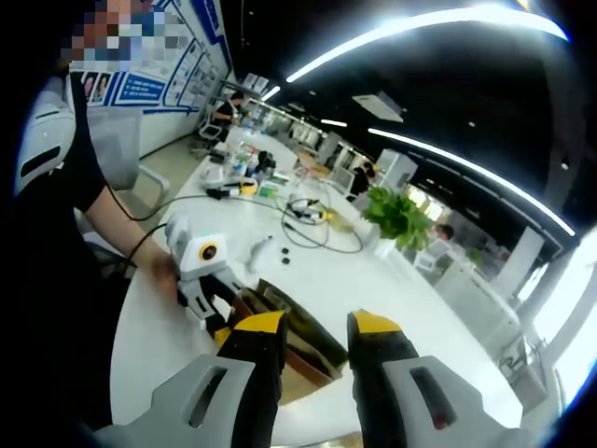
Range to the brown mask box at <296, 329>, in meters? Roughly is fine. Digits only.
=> 0.16
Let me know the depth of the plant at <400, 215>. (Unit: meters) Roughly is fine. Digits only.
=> 0.78
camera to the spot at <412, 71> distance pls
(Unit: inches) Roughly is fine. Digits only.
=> 78
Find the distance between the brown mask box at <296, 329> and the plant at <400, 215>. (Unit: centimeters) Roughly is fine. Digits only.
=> 73
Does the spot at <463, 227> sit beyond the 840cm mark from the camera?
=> no
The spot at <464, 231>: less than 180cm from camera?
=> no
